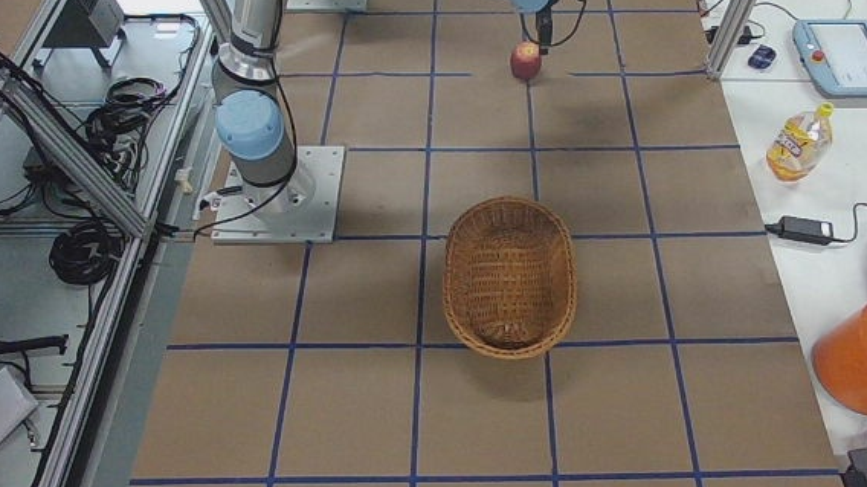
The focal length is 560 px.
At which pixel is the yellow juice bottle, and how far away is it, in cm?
(805, 138), 124.8 cm
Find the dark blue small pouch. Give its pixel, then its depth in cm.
(760, 60), 151.7 cm
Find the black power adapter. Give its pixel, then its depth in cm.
(812, 231), 125.4 cm
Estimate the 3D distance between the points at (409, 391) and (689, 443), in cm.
49.6
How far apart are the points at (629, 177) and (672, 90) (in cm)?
30.1
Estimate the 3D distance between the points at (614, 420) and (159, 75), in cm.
232.5
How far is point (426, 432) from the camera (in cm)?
98.3
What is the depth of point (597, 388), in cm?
102.0
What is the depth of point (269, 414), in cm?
99.9
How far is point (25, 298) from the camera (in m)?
1.846
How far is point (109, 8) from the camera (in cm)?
226.5
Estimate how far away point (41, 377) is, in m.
1.707
